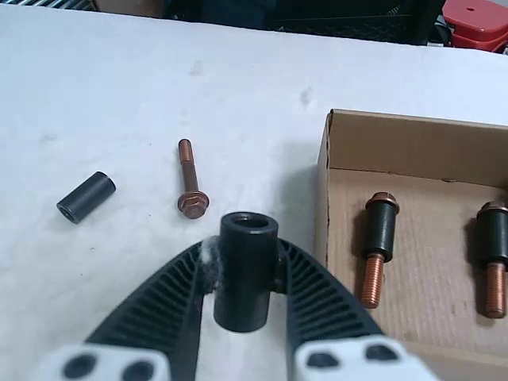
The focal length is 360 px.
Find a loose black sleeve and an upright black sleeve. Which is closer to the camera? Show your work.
Loose black sleeve: pixel (86, 196), depth: about 23.5 cm
Upright black sleeve: pixel (245, 266), depth: about 11.8 cm
Comparison: 11.8 < 23.5
Closer to the camera: upright black sleeve
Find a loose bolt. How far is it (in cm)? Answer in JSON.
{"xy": [189, 179], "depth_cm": 25.4}
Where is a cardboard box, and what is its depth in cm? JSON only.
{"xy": [413, 144], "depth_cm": 23.8}
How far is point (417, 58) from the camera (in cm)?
39.9
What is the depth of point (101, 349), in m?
0.076
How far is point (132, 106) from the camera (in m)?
0.329
